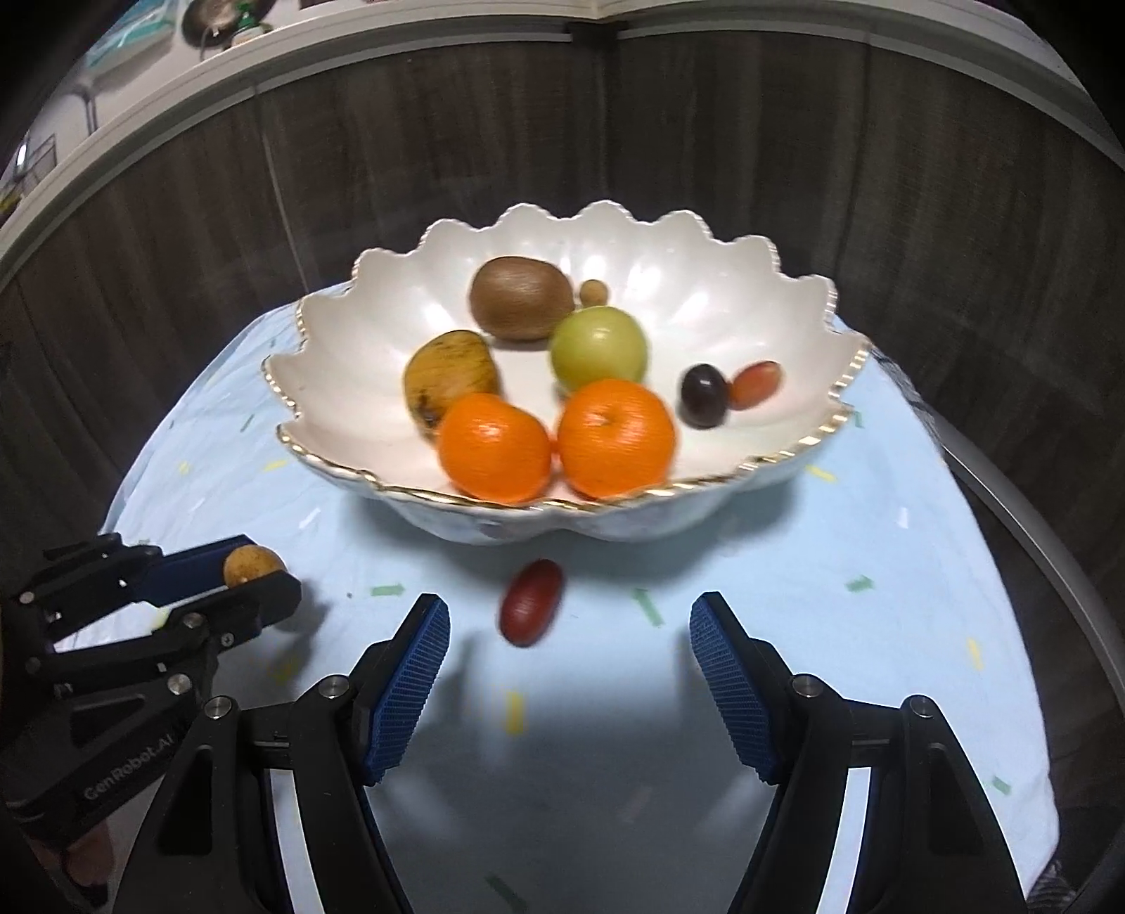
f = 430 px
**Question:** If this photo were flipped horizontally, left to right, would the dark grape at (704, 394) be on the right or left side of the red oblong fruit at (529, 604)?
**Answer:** left

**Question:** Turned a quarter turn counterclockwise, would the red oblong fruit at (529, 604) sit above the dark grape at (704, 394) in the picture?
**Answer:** no

